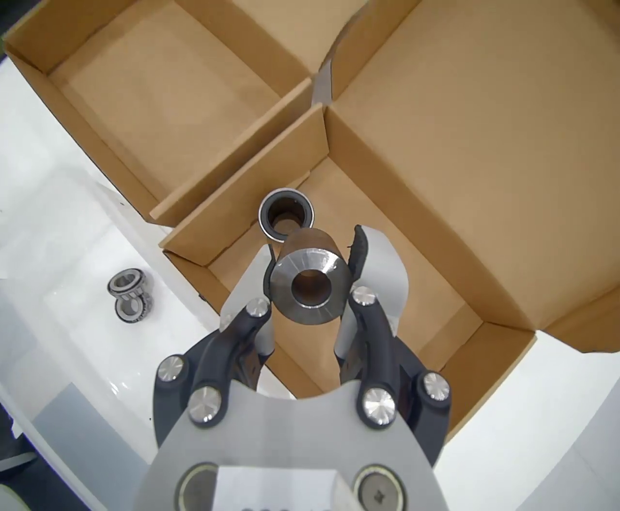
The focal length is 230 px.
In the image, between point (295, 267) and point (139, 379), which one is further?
point (139, 379)

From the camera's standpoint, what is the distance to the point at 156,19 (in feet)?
0.946

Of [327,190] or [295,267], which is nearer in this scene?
[295,267]

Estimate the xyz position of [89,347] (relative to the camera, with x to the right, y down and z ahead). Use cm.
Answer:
(-25.6, 12.3, 25.8)

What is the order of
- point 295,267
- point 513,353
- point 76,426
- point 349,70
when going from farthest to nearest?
point 76,426 → point 513,353 → point 349,70 → point 295,267

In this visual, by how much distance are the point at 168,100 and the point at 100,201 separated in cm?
15.0

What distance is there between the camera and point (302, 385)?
229 millimetres

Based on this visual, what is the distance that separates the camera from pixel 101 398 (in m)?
0.254

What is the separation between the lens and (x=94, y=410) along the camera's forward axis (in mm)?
252

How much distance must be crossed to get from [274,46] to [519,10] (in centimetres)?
21.2

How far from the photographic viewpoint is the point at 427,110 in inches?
7.57

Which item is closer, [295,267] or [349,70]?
[295,267]

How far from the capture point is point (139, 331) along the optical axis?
0.262 meters

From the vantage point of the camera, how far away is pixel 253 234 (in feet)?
0.904

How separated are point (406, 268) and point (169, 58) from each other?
402 mm

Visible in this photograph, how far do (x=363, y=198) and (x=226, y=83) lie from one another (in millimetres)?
224

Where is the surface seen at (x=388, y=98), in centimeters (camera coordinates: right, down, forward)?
(7.3, -12.9, 20.0)

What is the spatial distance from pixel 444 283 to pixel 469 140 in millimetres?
166

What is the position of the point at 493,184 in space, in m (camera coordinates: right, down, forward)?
(0.161, -0.051, 0.191)

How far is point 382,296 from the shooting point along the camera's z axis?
91 millimetres

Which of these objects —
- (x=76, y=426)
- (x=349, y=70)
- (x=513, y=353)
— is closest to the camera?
(x=349, y=70)

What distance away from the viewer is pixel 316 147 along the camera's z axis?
25.4 cm
